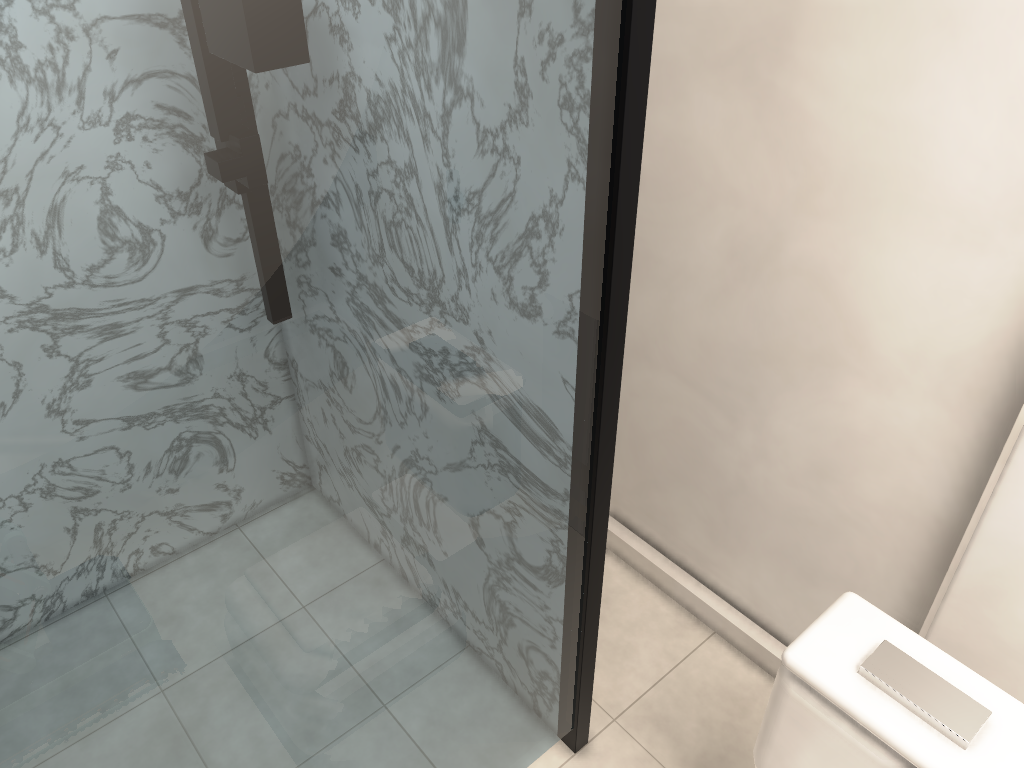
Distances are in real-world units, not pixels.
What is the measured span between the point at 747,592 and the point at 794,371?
77.4 cm

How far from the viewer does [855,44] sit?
1537 millimetres

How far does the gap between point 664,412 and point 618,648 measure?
2.351 ft

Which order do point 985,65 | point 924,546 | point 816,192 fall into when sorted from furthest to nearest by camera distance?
1. point 924,546
2. point 816,192
3. point 985,65

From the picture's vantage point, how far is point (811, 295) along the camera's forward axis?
5.988 feet

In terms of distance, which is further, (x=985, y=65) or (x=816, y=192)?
(x=816, y=192)

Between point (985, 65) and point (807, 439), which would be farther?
point (807, 439)

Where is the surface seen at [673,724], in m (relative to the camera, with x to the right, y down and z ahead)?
(0.440, 0.927, 2.236)

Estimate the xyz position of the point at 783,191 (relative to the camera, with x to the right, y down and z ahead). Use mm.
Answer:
(587, -416, 1776)

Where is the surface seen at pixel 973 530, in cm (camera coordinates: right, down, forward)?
(92.6, 29.4, 164.9)

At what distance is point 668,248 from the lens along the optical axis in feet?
6.879

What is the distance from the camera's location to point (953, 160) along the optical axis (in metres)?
1.484

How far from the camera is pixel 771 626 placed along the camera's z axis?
2363 mm

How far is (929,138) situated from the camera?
1.501m

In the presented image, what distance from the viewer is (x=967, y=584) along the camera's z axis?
1703mm

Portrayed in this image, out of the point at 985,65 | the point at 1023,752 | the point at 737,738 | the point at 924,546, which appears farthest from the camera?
the point at 737,738

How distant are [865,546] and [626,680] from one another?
2.572ft

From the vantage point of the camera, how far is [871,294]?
171.2cm

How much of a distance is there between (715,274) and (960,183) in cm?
61.7

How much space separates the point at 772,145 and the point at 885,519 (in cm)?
89.5

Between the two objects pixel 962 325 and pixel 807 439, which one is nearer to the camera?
pixel 962 325

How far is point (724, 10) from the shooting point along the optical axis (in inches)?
67.54

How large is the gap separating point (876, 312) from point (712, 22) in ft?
2.315
